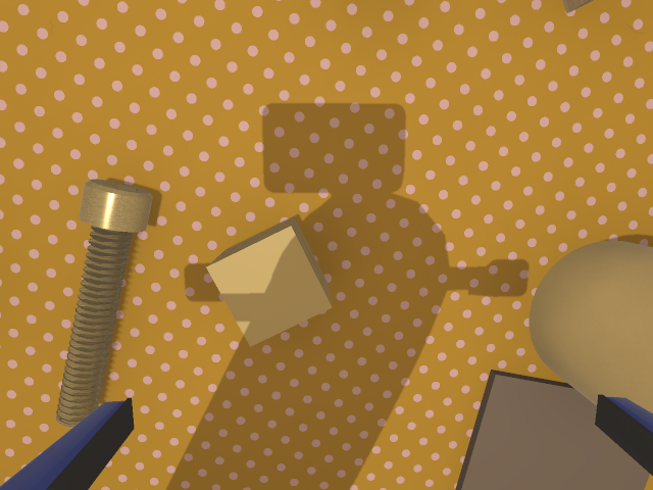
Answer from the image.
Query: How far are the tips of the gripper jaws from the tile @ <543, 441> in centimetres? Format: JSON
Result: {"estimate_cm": 15.7}
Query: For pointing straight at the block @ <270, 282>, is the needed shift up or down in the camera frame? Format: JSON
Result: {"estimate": "up"}
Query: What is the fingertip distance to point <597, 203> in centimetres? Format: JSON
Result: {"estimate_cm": 15.9}
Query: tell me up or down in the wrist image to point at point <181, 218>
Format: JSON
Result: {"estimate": "up"}
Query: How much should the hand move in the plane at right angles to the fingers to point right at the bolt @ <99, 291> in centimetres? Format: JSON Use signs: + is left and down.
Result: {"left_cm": 10.1, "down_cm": -0.8}
